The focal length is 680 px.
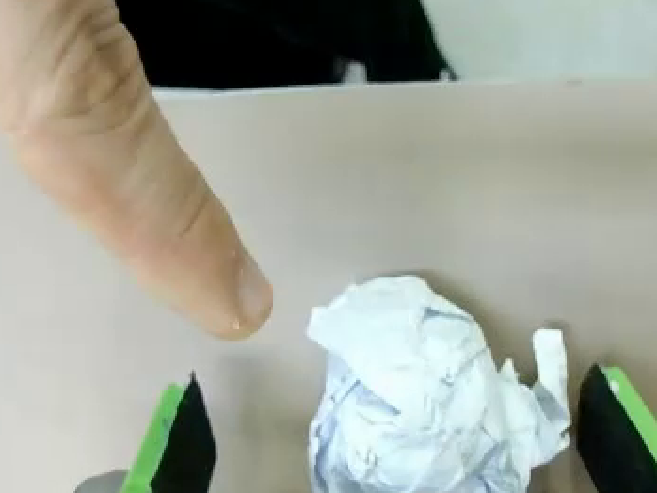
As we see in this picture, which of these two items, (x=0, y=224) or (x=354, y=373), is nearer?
(x=354, y=373)

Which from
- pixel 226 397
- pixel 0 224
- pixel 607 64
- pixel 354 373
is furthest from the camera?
pixel 607 64

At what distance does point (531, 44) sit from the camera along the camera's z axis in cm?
97.5

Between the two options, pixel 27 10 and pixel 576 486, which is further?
pixel 576 486

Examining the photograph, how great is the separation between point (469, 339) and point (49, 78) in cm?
9.1

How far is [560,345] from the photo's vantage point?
0.140 metres

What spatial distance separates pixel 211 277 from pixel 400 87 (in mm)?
79

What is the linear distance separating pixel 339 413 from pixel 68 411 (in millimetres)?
96

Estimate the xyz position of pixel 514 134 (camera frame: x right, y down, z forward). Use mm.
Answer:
(41, -25, 148)

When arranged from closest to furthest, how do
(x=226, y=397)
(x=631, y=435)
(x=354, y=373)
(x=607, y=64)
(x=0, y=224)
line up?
(x=631, y=435) < (x=354, y=373) < (x=226, y=397) < (x=0, y=224) < (x=607, y=64)

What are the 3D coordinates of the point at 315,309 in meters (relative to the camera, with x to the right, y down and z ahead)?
(-0.003, 0.014, 0.148)

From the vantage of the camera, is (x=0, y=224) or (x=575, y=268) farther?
(x=0, y=224)

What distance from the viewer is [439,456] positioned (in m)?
0.116

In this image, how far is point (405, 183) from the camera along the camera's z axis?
15.5 cm

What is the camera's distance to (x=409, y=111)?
156 mm

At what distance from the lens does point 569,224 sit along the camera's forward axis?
5.64 inches

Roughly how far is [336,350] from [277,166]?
0.170 ft

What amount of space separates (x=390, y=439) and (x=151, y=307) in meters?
0.083

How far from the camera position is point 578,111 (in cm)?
14.3

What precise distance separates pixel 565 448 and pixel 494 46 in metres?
0.939

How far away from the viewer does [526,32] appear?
977 mm

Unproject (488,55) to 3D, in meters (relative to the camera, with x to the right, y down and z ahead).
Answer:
(0.240, -0.288, 0.993)

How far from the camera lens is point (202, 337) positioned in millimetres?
171
